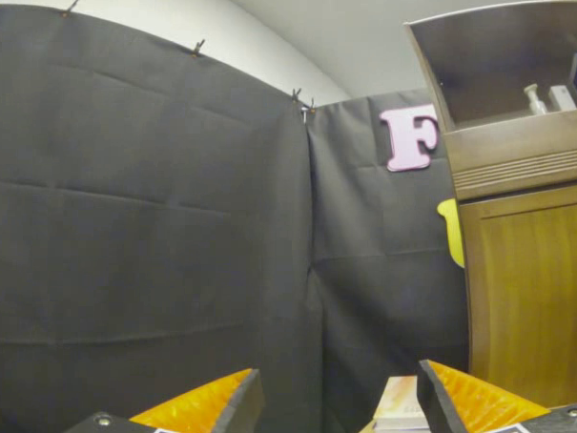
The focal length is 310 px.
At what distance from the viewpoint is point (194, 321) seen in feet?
2.58

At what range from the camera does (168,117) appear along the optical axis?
0.91 metres

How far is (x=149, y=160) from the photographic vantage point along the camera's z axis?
0.82 m

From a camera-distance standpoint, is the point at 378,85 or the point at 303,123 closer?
the point at 303,123

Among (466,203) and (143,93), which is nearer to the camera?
(466,203)

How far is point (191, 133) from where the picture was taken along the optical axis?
3.182 feet

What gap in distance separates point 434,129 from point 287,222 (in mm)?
795

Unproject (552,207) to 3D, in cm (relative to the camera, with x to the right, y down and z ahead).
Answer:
(47.5, -2.1, 40.1)

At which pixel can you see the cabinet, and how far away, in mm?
(538, 275), 405 mm

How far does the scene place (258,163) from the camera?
1.18 metres

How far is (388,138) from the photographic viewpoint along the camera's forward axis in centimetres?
129.0

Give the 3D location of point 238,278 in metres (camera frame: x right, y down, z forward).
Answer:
(-0.162, 0.225, 0.950)

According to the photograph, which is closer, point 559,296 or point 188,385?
point 559,296

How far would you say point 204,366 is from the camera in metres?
0.76

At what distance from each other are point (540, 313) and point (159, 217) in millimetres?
938

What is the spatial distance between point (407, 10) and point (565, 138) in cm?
213.1

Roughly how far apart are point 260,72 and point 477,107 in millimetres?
1358

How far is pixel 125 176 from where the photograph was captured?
750 millimetres
